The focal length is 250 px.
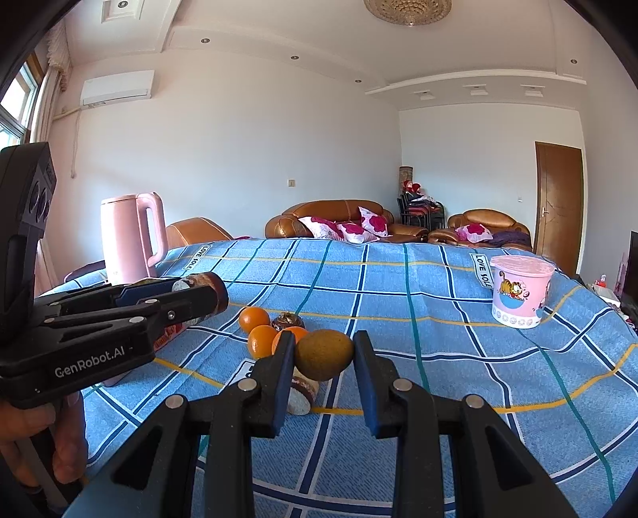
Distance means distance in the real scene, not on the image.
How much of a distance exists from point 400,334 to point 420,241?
3.23 metres

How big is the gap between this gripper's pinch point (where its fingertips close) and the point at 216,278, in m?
0.09

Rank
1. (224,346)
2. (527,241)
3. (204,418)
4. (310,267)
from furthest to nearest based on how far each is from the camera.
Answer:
(527,241) → (310,267) → (224,346) → (204,418)

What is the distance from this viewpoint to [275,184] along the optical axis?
8.893 feet

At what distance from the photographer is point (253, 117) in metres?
2.30

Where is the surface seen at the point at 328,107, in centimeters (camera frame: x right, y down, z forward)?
(9.4, -238.6, 291.0)

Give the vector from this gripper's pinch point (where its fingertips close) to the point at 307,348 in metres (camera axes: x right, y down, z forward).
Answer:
(-0.008, -0.003, -0.022)

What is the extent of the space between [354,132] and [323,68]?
1.14 meters

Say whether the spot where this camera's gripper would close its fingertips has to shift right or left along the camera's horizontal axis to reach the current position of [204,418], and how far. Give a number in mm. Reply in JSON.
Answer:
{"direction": "left", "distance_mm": 38}

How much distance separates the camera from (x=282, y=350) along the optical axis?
9.7 centimetres

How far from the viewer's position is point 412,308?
1.065ft

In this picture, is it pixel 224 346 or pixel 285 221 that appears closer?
pixel 224 346

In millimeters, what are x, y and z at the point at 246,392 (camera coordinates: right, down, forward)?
(-24, 38, 70)

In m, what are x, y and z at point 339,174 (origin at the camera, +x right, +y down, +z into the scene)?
(0.254, -1.431, 3.295)

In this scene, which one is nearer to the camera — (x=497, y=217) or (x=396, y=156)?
(x=497, y=217)

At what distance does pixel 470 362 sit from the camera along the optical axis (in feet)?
0.66

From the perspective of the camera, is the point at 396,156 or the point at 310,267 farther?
the point at 396,156

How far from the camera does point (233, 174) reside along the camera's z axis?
92.29 inches

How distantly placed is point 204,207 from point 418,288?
7.866 ft

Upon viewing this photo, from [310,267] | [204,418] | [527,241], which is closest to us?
[204,418]

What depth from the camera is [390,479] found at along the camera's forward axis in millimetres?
105

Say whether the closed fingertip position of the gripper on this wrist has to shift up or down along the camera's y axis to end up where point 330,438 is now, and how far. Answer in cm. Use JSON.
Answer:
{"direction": "down", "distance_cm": 7.8}

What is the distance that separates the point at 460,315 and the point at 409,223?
3814mm

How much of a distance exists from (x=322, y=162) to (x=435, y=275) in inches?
121.48

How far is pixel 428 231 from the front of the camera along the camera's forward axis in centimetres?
339.3

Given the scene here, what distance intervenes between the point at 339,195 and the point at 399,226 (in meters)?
0.98

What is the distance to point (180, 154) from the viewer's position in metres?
1.92
